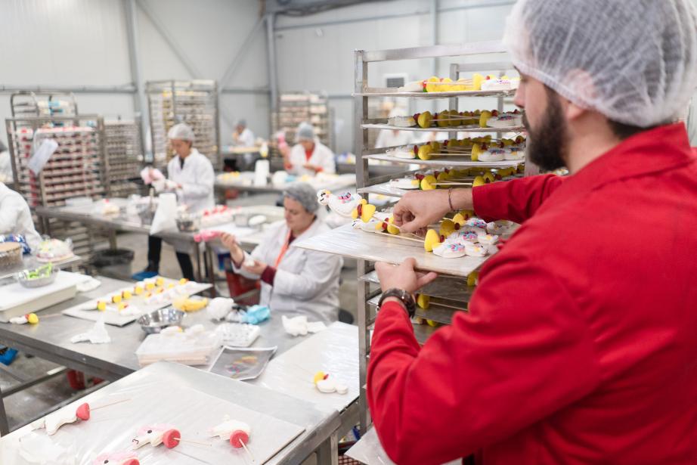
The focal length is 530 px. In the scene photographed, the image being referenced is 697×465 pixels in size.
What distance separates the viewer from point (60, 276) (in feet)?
10.8

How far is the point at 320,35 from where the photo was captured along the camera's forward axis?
1266 centimetres

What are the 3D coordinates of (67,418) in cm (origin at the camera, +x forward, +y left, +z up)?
(157, 83, -55)

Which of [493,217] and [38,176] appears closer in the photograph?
[493,217]

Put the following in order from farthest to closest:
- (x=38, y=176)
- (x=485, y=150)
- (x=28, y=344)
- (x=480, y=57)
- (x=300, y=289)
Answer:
(x=480, y=57)
(x=38, y=176)
(x=300, y=289)
(x=28, y=344)
(x=485, y=150)

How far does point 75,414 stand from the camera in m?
1.59

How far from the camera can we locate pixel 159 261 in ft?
19.2

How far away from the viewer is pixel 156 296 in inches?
120

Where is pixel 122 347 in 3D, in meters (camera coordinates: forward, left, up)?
(2.54, 1.08, -0.55)

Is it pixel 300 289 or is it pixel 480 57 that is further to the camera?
pixel 480 57

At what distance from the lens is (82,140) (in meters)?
5.68

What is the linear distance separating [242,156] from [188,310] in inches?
309

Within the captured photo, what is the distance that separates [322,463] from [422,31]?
1096 cm

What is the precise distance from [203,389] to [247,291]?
2.89 metres

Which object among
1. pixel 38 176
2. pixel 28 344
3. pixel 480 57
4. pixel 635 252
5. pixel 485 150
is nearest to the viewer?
pixel 635 252

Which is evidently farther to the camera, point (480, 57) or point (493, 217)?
point (480, 57)

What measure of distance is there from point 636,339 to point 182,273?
205 inches

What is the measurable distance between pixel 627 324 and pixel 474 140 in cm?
131

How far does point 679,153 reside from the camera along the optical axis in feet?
2.97

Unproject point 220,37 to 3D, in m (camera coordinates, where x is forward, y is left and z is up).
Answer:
(12.23, 2.93, 4.46)

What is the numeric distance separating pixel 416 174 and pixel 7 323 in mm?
2336

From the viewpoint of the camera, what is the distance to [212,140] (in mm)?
8992

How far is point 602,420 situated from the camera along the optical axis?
0.90 metres
